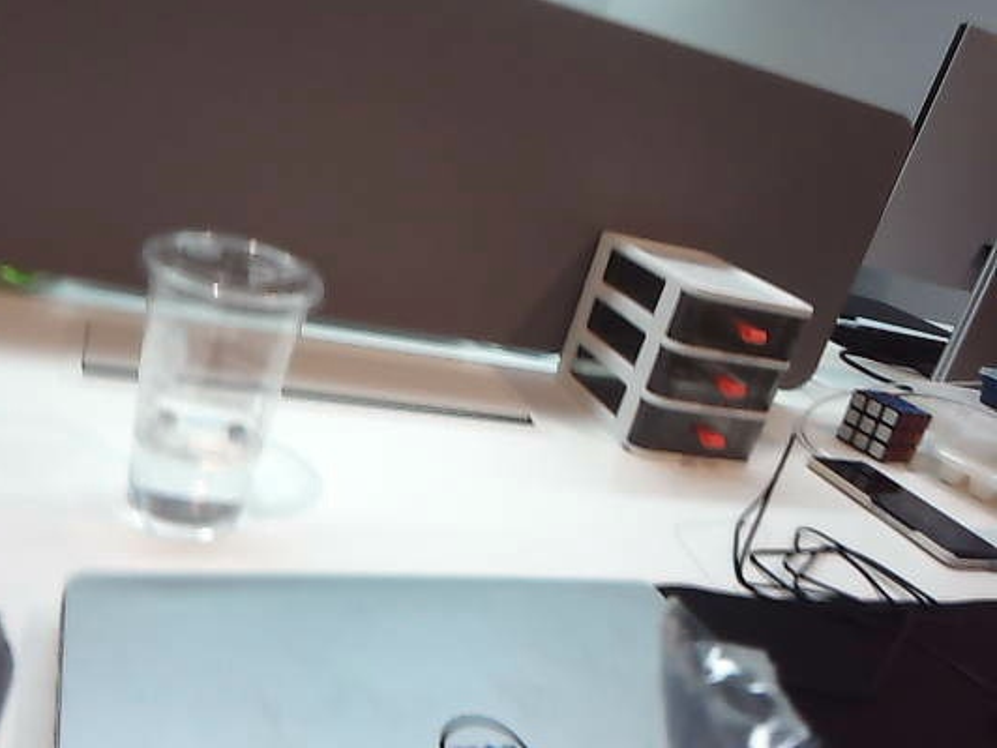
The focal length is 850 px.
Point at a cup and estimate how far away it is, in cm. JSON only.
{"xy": [229, 297], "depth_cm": 40.8}
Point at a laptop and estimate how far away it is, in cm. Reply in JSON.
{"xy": [223, 662], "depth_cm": 35.1}
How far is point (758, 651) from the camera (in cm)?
48.8
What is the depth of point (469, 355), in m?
0.86
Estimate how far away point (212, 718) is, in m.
0.32
